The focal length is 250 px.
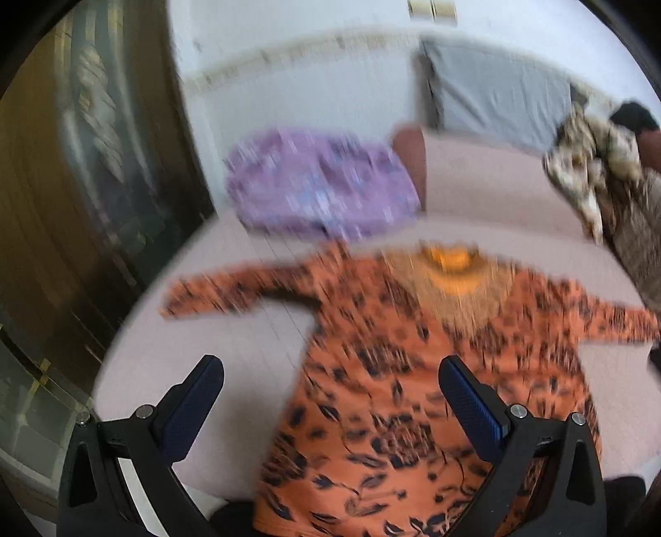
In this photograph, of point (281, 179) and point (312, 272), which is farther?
point (281, 179)

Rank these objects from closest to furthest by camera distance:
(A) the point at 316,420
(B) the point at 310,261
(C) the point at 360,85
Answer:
(A) the point at 316,420 → (B) the point at 310,261 → (C) the point at 360,85

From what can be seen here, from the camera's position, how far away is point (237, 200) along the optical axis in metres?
0.719

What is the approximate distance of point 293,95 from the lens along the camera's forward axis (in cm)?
89.9

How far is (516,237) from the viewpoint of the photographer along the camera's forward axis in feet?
1.554

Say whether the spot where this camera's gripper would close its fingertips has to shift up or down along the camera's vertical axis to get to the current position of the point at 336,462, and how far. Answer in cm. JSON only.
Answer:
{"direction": "down", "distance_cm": 15.6}

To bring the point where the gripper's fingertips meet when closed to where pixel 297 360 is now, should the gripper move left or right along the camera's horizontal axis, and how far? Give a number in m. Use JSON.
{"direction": "left", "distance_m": 0.043}

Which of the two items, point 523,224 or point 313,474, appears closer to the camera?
point 313,474

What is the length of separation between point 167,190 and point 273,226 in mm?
673

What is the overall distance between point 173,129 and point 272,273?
0.950 metres

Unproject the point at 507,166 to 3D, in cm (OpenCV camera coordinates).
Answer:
(57.0, -37.4, 59.3)

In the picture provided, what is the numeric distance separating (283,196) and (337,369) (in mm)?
489

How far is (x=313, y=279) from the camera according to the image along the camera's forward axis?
37.0 cm

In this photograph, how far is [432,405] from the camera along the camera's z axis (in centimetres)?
25.9

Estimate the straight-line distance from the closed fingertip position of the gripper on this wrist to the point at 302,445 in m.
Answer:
0.181

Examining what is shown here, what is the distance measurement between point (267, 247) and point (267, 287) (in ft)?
0.447

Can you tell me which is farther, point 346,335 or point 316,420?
point 346,335

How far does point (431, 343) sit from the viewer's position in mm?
325

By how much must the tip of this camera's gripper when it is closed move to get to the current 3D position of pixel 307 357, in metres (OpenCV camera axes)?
(-0.027, 0.063, 0.194)

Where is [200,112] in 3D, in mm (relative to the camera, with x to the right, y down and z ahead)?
(-647, -860, 935)

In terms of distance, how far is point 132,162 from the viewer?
0.658 metres

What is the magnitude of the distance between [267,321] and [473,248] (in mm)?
416

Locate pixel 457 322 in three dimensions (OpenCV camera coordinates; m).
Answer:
(0.193, 0.059, 0.343)

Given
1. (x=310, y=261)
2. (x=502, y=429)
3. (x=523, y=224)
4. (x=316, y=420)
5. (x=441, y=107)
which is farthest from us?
(x=441, y=107)

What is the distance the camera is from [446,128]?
0.706m

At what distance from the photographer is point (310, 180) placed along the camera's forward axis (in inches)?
24.43

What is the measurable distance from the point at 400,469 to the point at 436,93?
40.75 inches
